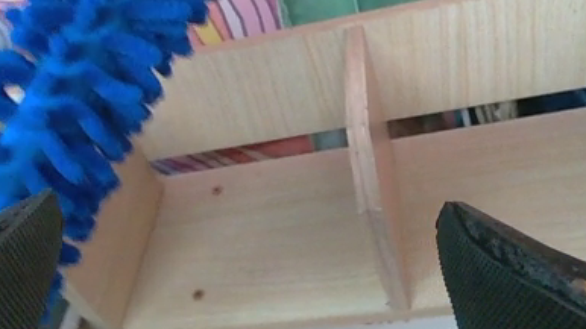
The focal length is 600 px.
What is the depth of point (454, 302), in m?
0.139
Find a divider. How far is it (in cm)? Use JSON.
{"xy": [369, 144], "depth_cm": 30.1}
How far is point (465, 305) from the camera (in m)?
0.131
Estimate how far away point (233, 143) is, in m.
0.452
